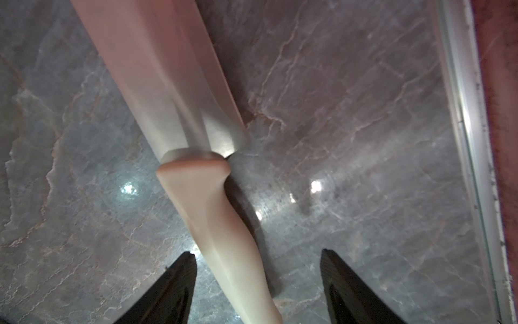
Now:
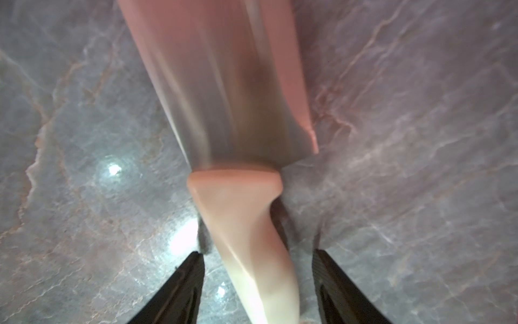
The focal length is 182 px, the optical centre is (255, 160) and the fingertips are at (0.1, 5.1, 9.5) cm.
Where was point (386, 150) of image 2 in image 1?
[313, 137]
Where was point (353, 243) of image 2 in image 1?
[307, 220]
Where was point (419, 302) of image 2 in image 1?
[385, 277]
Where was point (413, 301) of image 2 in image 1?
[379, 276]
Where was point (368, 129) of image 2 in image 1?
[294, 121]
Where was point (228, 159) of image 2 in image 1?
[185, 153]
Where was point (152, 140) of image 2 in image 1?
[133, 144]
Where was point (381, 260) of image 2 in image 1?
[336, 236]
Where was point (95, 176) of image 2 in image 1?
[95, 176]
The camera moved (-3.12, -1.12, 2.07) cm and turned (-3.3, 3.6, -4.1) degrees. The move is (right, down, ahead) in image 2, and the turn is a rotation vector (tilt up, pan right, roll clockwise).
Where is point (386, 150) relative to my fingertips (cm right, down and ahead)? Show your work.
Match in image 1: (313, 137)
Lens distortion: small
Without the rotation = (313, 137) rotated by (3.3, -3.6, 4.1) degrees = (303, 131)
Disparity in x = 303 − 386 = -83 px
Pixels from centre = 303 − 255 = 48 px
Depth = (focal length × move right − pixels from centre × move ahead) / disparity = (182 × (-3.12) − 48 × 2.07) / (-83) = (-567.84 − 99.36) / (-83) = -667.2 / (-83) = 8.0 cm
Right of the camera = (x − centre x) × depth / focal length = (386 − 255) × 8.0 / 182 = 5.8 cm
Down from the camera = (y − centre y) × depth / focal length = (150 − 160) × 8.0 / 182 = -0.4 cm
From the fingertips = (right, down, depth) − fingertips = (5.8, -0.4, 8.0) − (0.1, 5.1, 9.5) = (5.7, -5.5, -1.5) cm
Between the fingers? no
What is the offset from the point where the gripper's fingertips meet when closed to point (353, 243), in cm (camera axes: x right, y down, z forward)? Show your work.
Match in image 1: (307, 220)
Lens distortion: small
Without the rotation = (307, 220) rotated by (3.3, -3.6, 4.1) degrees = (290, 211)
Disparity in x = 290 − 353 = -63 px
Pixels from centre = 290 − 255 = 35 px
Depth = (focal length × move right − pixels from centre × move ahead) / disparity = (182 × (-3.12) − 35 × 2.07) / (-63) = (-567.84 − 72.45) / (-63) = -640.29 / (-63) = 10.2 cm
Right of the camera ≈ 5.5 cm
Down from the camera ≈ 4.4 cm
From the fingertips = (right, down, depth) − fingertips = (5.5, 4.4, 10.2) − (0.1, 5.1, 9.5) = (5.4, -0.7, 0.7) cm
Between the fingers? no
